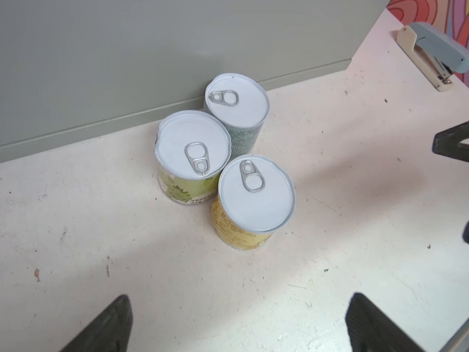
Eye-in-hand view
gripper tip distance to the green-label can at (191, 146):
16.6 cm
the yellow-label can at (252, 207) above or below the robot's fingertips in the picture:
above
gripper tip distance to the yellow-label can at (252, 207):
13.0 cm
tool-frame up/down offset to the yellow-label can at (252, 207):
down 3.9 cm
